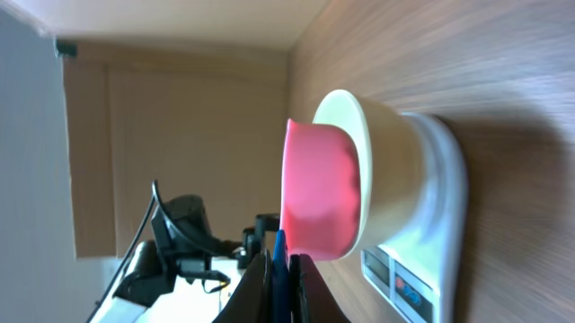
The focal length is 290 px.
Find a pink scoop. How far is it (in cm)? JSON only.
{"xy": [320, 173], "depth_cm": 12.8}
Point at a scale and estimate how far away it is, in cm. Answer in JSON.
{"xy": [410, 266], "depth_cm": 29.3}
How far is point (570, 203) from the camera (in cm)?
17.7
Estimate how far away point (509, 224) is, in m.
0.214
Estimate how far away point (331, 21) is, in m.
0.601
